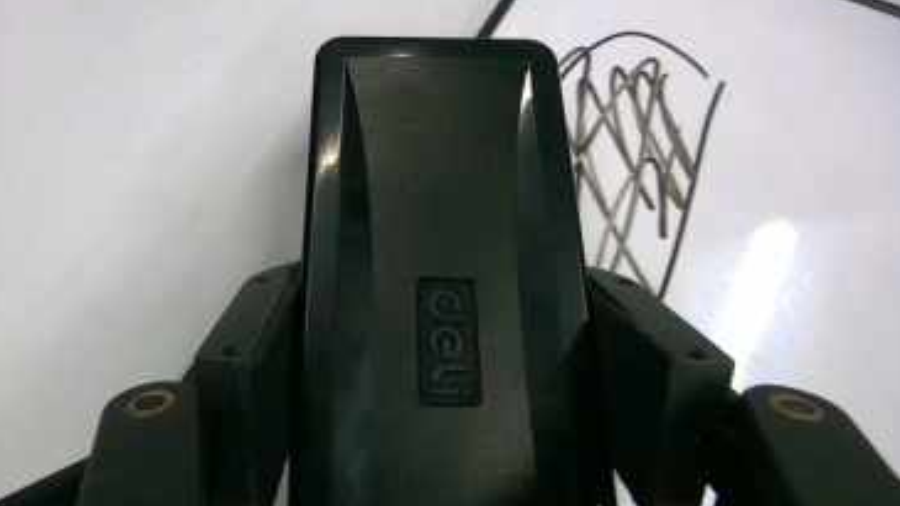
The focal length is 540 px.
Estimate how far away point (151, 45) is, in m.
0.159
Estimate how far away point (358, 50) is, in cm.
9.6
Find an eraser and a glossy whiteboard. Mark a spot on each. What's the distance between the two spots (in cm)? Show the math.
Eraser: pixel (440, 322), depth ~ 8.1 cm
Glossy whiteboard: pixel (805, 136), depth ~ 13.6 cm
Gap across the image ~ 10.8 cm
Depth gap = 13.6 - 8.1 = 5.5 cm
Distance = sqrt(gap across the image**2 + depth gap**2) = sqrt(10.8**2 + 5.5**2) = 12.1 cm
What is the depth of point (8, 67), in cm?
15.8
